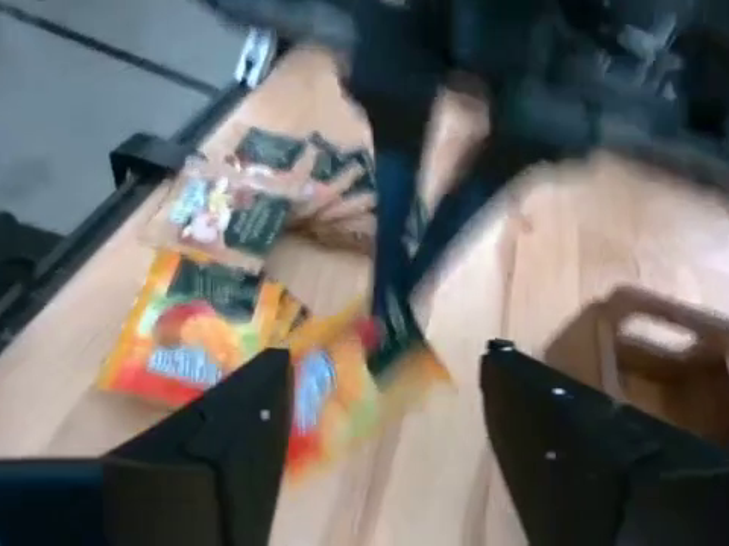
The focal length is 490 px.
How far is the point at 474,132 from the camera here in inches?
17.21

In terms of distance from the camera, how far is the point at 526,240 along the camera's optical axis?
14.08 inches

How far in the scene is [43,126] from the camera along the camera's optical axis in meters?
1.46

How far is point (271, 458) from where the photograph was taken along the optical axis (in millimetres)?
82

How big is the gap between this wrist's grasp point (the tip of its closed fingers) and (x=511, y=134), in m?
0.07

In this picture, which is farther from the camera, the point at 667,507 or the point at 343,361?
the point at 343,361

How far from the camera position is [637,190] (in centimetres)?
44.1

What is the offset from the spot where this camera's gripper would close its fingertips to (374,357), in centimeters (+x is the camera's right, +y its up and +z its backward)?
(-0.2, -0.7, -4.5)

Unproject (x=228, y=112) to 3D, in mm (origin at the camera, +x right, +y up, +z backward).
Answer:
(-102, 120, -366)

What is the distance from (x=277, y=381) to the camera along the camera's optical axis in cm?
8.4

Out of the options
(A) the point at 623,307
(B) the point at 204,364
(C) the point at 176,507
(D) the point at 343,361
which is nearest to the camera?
(C) the point at 176,507

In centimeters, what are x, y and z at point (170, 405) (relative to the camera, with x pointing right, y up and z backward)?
(-8.2, -5.6, -20.4)

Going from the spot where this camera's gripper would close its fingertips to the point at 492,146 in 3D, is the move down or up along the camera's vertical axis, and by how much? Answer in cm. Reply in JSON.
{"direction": "up", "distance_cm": 5.3}

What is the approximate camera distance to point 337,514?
20.7cm

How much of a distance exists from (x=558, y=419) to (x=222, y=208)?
0.24 meters

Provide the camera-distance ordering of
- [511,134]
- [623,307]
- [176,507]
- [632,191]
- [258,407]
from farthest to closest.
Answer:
[632,191], [623,307], [511,134], [258,407], [176,507]

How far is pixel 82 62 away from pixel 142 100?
302 millimetres

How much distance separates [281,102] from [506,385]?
35.2 centimetres

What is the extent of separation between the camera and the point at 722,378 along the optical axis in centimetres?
25.2

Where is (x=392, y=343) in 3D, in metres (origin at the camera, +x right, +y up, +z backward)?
(0.008, -0.022, -0.153)

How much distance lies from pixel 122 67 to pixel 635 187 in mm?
1862

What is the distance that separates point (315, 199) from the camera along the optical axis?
0.30 meters

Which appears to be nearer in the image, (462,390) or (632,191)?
(462,390)

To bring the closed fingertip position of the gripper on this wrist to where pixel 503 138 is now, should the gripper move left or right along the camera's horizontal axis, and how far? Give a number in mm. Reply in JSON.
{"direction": "right", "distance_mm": 31}

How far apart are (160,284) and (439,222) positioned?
0.15 m

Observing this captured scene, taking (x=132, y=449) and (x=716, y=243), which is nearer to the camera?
(x=132, y=449)

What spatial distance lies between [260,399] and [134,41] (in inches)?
87.93
